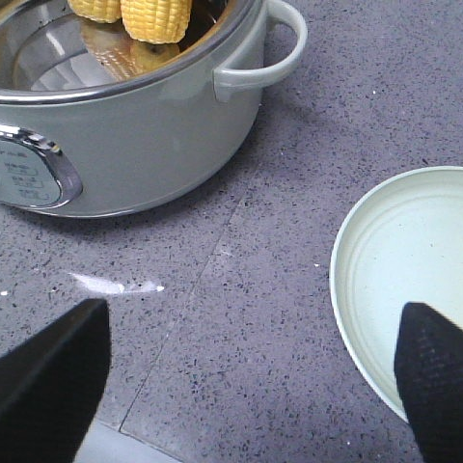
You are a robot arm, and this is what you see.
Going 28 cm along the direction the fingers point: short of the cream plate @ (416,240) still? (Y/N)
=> N
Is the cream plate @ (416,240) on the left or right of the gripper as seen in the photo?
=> right
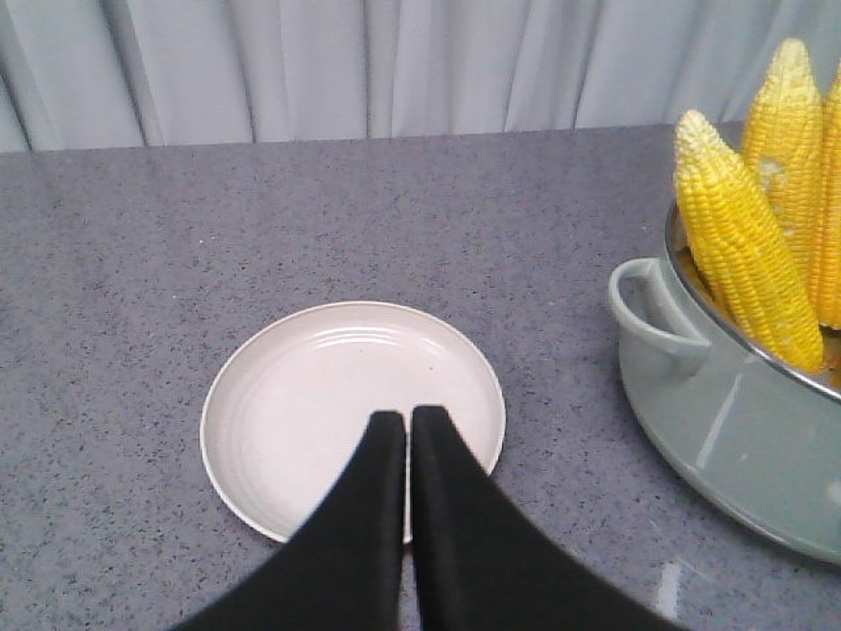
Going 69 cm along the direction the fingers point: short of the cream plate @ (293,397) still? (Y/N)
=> N
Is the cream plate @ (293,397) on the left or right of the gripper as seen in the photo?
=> left
